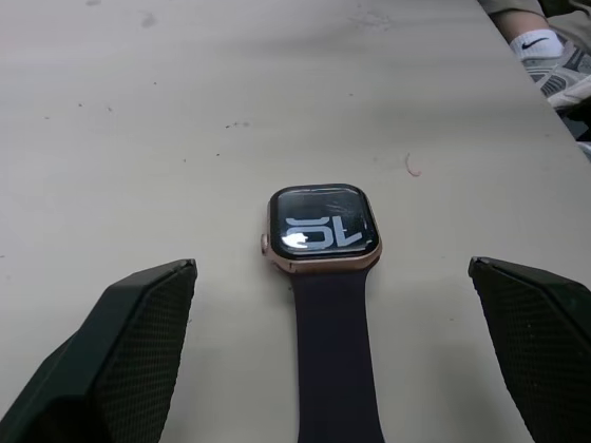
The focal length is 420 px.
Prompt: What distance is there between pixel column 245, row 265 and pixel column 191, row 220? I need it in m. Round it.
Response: 0.03 metres

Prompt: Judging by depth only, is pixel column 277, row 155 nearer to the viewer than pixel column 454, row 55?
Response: yep

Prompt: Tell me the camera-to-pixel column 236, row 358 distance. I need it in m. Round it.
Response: 0.11 metres

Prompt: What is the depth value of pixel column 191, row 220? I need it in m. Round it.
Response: 0.15 metres

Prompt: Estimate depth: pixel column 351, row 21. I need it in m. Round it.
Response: 0.25 metres

